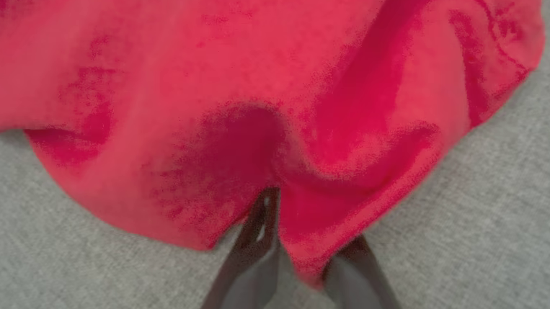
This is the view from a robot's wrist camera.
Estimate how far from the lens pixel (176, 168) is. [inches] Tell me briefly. Maybe 3.2 inches.
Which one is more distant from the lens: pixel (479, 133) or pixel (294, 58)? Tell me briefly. Pixel (479, 133) sits farther back.
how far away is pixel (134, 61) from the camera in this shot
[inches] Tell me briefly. I'd say 3.7 inches.
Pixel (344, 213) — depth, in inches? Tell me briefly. It's about 3.1 inches away.
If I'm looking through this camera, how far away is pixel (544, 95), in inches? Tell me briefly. 4.0 inches.
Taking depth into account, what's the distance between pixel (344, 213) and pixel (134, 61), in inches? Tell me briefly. I'd say 2.6 inches.
